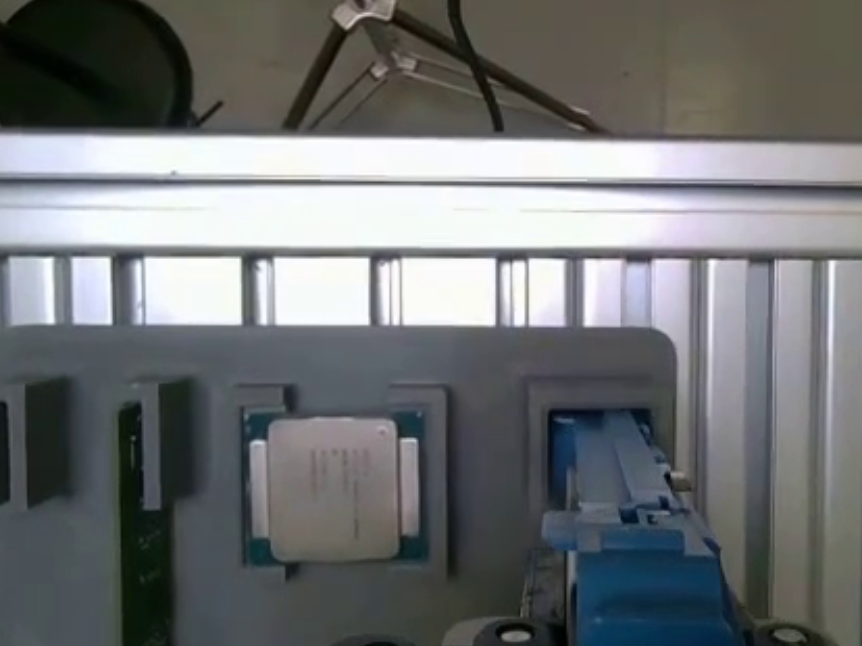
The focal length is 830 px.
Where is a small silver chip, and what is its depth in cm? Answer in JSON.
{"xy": [334, 494], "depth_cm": 23.8}
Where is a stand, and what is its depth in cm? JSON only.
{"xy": [371, 9], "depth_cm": 68.3}
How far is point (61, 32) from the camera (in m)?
0.96
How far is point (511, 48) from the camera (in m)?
1.07
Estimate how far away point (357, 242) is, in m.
0.26
